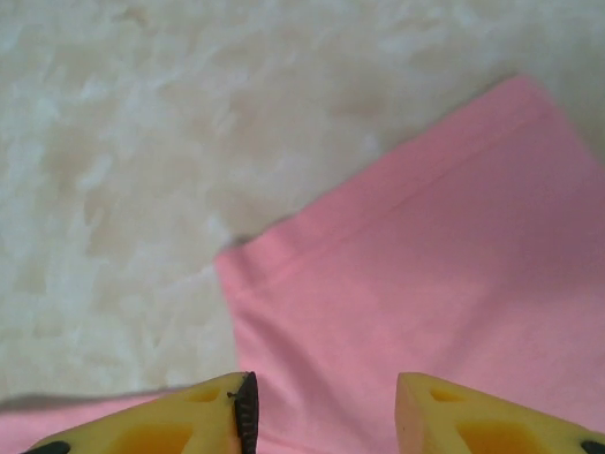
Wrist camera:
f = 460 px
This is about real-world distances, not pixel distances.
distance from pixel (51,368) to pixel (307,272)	5.6 inches
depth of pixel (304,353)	7.9 inches
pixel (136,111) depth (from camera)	10.5 inches
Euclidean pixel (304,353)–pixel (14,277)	6.9 inches
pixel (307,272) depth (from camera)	8.3 inches
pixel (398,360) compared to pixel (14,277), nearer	pixel (398,360)
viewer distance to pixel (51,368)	9.3 inches
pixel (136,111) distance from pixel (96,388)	6.0 inches
